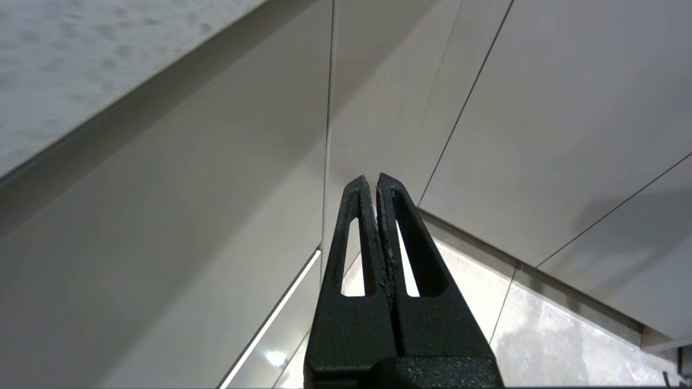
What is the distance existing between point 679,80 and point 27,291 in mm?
664

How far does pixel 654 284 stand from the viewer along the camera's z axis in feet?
2.402

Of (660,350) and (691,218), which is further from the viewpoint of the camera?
(660,350)

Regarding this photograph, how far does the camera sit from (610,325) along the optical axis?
0.881 meters

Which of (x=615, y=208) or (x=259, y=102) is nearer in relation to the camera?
(x=259, y=102)

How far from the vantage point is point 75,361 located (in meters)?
0.177

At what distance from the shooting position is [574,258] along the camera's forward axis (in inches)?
31.46

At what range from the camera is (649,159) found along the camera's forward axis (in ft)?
1.810

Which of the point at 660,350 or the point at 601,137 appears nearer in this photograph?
the point at 601,137

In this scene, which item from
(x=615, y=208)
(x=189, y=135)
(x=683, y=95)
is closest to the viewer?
(x=189, y=135)

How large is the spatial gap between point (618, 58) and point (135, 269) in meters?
0.597

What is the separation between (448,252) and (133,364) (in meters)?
0.843

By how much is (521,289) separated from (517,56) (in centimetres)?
61.3

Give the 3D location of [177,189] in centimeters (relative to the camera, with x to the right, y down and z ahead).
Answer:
(-8.7, -0.3, 18.2)

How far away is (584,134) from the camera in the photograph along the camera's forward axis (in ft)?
1.890

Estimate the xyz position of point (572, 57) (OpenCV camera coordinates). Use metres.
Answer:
(0.319, -0.193, 0.504)

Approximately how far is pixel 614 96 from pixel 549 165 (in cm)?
16.8

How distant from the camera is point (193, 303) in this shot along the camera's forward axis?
0.823 ft

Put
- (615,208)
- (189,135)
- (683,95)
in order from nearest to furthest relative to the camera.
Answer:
(189,135) → (683,95) → (615,208)

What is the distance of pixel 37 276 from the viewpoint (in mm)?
138

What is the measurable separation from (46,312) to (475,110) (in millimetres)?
652

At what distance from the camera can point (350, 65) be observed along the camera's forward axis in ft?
0.943

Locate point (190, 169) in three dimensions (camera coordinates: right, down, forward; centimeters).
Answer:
(-8.0, -1.3, 18.3)
